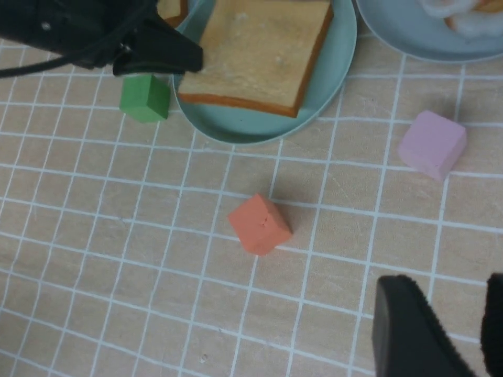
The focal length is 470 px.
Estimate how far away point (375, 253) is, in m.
0.376
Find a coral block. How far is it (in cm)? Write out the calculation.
Pixel: (260, 224)
Edges: (243, 202), (274, 248)
Size in the image = sqrt((274 - 243)^2 + (248 - 202)^2) = 55 px
Actual size ≈ 4.7 cm
Depth = focal length * actual size / size in the image = 470 * 4.7 / 55 = 40.2 cm
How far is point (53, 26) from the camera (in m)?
0.357
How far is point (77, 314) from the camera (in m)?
0.478
